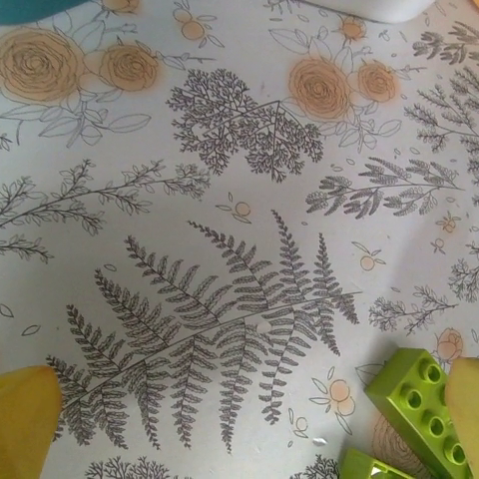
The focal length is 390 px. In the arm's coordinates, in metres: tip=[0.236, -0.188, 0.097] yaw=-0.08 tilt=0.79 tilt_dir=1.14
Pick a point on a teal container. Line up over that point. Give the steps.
Teal container: pixel (7, 17)
Spot straight below the gripper: (190, 369)
Offset right in the picture: about -0.087 m
Offset up in the picture: about 0.151 m
Picture right, in the arm's axes = (cos(yaw), sin(yaw)) = (cos(-0.08), sin(-0.08)) = (0.997, -0.080)
Picture up, in the arm's axes = (-sin(yaw), cos(yaw)) = (0.080, 0.997)
Move = offset right * picture right + offset up * picture up = -0.087 * (0.997, -0.080) + 0.151 * (0.080, 0.997) = (-0.075, 0.158) m
New position = tip + move = (0.236, -0.188) + (-0.075, 0.158) = (0.161, -0.030) m
Distance to move = sqrt((-0.075)^2 + 0.158^2) = 0.175 m
Lined up already (within 0.02 m)? 0.175 >= 0.02, so no
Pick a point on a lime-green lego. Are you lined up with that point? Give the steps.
Lime-green lego: pixel (406, 391)
Spot straight below the gripper: (190, 369)
Offset right in the picture: about 0.094 m
Offset up in the picture: about -0.012 m
Picture right, in the arm's axes = (cos(yaw), sin(yaw)) = (cos(-0.08), sin(-0.08)) = (0.997, -0.080)
Picture up, in the arm's axes = (-sin(yaw), cos(yaw)) = (0.080, 0.997)
Move = offset right * picture right + offset up * picture up = 0.094 * (0.997, -0.080) + (-0.012) * (0.080, 0.997) = (0.093, -0.019) m
New position = tip + move = (0.236, -0.188) + (0.093, -0.019) = (0.329, -0.207) m
Distance to move = sqrt(0.093^2 + (-0.019)^2) = 0.095 m
Lined up (within 0.02 m)? 0.095 >= 0.02, so no
